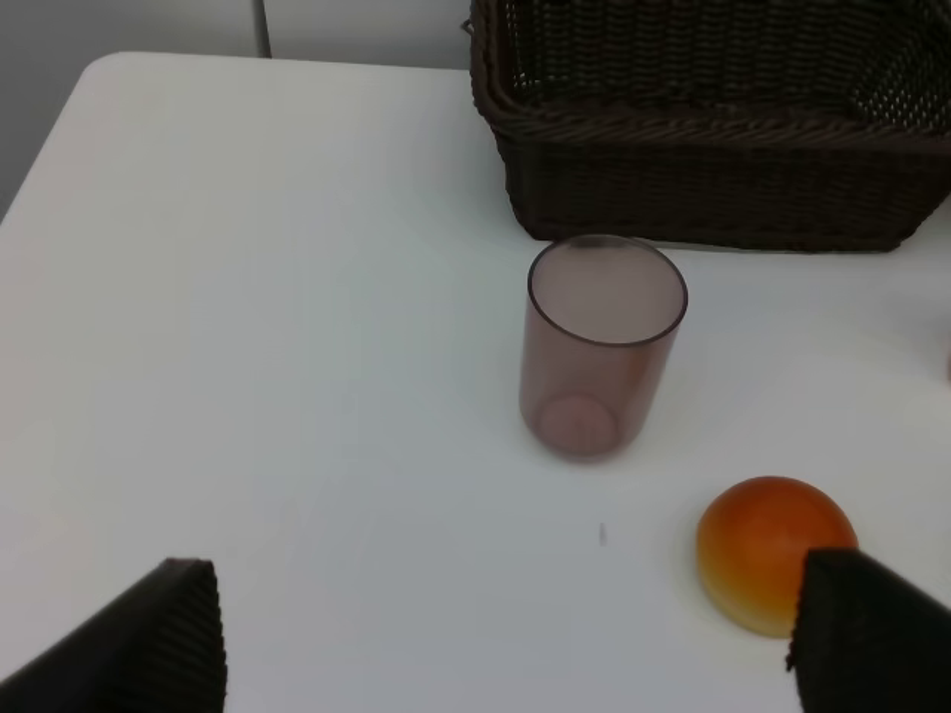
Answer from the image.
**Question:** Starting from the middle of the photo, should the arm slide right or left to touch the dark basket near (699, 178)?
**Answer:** right

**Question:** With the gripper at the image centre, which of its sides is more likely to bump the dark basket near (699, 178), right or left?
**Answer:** right

